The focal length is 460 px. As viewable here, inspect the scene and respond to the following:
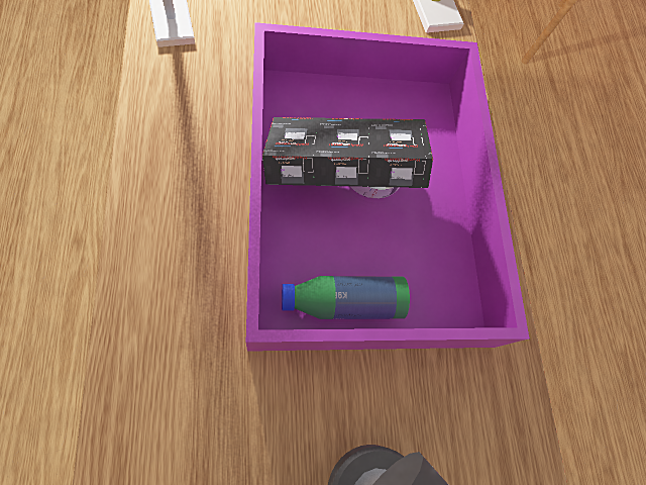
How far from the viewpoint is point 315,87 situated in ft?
2.13

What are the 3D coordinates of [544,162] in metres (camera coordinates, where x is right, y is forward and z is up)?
(0.782, 1.603, 0.283)

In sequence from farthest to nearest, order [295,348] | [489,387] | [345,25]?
1. [345,25]
2. [489,387]
3. [295,348]

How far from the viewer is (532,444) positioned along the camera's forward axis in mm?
525

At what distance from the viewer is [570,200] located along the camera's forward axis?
1.56m

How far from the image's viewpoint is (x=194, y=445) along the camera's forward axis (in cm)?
47.8

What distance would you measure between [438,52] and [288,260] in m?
0.35

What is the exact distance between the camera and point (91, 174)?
136.0 centimetres

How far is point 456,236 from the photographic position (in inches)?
23.58

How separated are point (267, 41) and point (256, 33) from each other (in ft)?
0.08

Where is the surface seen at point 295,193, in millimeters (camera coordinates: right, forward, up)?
(-36, 588, 63)

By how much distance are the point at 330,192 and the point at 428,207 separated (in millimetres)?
133

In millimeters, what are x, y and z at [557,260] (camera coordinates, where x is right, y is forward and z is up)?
(763, 1477, -57)

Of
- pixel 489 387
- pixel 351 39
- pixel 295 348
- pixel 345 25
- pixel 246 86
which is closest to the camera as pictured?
pixel 295 348

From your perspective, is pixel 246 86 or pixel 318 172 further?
pixel 246 86

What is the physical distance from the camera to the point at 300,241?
56.7 cm

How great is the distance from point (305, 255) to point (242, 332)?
0.12 m

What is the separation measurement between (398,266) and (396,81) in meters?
0.28

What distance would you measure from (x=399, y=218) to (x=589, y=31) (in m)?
1.81

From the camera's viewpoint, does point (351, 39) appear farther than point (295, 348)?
Yes

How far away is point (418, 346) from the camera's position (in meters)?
0.52

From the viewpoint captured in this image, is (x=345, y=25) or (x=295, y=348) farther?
(x=345, y=25)

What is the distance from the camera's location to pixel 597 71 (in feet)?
5.86
